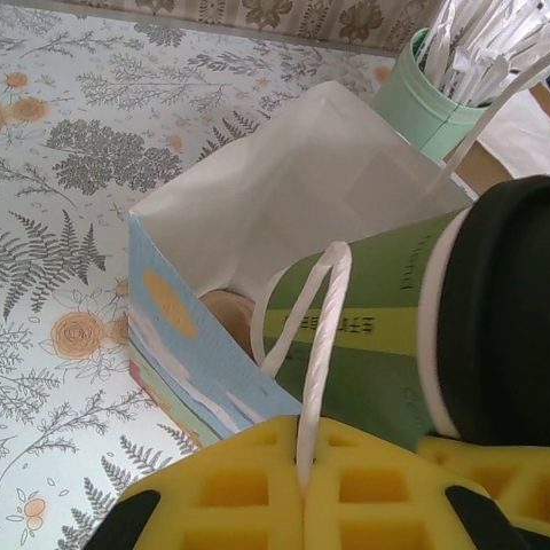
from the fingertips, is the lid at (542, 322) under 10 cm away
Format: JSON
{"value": true}
